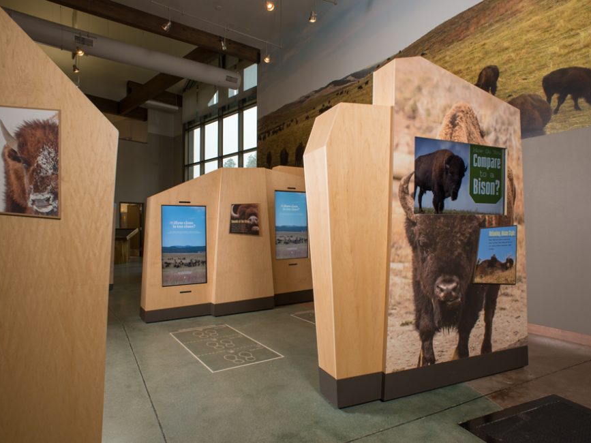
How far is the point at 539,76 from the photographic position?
536cm

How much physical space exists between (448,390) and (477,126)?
7.55ft

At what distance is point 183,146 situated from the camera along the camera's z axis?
18.2 metres

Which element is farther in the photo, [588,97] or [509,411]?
[588,97]

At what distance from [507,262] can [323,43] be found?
8125mm

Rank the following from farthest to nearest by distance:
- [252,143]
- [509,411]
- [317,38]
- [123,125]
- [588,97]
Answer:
[123,125] → [252,143] → [317,38] → [588,97] → [509,411]

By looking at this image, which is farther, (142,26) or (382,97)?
(142,26)

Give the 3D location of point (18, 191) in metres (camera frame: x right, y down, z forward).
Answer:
(-1.13, -0.12, 1.64)

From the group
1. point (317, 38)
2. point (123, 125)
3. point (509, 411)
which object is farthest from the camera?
point (123, 125)

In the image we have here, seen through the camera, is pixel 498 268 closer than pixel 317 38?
Yes

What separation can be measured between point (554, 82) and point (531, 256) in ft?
7.68

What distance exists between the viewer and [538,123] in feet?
17.4

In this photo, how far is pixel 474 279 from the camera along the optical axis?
3463 millimetres

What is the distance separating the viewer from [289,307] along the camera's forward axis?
22.1 ft

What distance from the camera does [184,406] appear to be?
10.00 ft

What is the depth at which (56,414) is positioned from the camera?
1738 mm

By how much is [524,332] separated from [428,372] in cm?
125

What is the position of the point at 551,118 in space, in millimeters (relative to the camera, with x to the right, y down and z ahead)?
(3408, -1368, 5178)

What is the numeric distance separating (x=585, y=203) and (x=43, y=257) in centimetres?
541

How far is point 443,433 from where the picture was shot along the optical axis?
2.58 m

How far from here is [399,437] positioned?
100 inches

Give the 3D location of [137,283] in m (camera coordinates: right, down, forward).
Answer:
(-3.68, 1.45, 9.27)

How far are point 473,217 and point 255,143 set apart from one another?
11.1 metres
